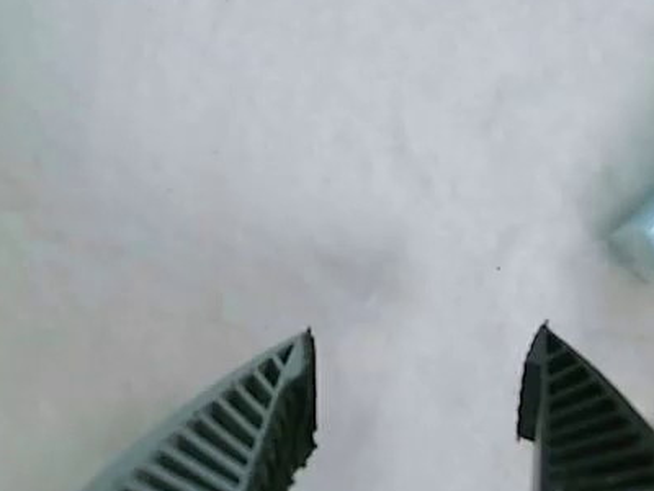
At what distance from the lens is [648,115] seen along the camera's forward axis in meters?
0.181

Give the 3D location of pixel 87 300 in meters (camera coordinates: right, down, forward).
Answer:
(-0.058, 0.013, 0.182)

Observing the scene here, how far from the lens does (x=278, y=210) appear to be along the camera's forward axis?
0.598 feet

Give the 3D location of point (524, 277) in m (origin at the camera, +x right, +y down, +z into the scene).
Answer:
(0.048, 0.008, 0.178)

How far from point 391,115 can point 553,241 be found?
0.051 m

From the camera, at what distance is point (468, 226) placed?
0.588ft

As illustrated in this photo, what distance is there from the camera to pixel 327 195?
7.16 inches

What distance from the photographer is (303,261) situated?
0.180 meters

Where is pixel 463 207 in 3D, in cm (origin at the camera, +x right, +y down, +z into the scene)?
(3.4, -0.9, 18.0)

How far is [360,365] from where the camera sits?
176 mm

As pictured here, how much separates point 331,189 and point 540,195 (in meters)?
0.051

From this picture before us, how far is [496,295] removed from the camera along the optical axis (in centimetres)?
17.7

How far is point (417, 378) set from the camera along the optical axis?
174 mm

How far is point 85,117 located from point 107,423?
0.248ft

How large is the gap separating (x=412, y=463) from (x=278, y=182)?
74mm

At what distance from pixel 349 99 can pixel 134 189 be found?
0.058 meters

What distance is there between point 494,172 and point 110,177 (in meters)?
0.096

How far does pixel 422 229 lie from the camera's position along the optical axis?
7.06 inches
